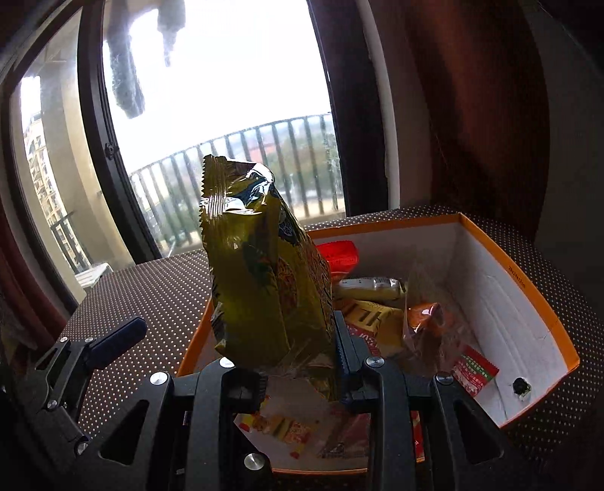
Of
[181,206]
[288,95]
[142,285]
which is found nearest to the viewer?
[142,285]

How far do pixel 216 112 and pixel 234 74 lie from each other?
126mm

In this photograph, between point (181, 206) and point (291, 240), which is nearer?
point (291, 240)

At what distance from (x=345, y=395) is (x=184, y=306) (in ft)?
1.25

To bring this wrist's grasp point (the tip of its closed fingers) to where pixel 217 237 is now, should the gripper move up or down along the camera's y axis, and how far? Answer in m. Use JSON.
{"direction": "up", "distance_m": 0.043}

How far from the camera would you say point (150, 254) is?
0.71m

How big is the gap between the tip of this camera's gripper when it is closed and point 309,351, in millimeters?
47

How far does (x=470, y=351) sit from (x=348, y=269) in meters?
0.17

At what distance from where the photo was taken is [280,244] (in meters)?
0.08

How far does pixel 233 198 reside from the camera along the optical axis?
76 mm

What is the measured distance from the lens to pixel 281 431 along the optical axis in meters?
0.17

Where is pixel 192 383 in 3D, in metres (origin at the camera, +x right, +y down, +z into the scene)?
(-0.040, 0.045, 0.071)

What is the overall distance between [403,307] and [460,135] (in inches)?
16.15

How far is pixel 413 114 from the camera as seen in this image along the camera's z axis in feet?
1.41

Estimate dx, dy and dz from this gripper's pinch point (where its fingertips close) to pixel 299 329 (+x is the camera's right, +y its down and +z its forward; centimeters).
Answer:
(-0.2, -1.3, -5.2)

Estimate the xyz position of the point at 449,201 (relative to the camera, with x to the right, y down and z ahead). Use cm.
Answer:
(37.8, -14.9, 49.5)

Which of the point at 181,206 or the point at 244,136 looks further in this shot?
the point at 181,206

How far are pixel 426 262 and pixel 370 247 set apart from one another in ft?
0.28

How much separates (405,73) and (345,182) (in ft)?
1.21

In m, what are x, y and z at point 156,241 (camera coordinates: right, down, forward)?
(-0.540, -0.069, 0.746)

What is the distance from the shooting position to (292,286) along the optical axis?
8.0cm

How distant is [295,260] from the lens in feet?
0.28

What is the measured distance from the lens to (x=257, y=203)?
0.07m

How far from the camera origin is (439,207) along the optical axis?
0.52 meters

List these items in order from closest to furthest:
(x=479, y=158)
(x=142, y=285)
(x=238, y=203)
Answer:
(x=238, y=203), (x=479, y=158), (x=142, y=285)

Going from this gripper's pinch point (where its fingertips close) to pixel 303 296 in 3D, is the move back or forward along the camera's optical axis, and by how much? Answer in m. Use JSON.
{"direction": "back", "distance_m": 0.047}

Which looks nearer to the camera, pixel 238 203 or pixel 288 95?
pixel 238 203
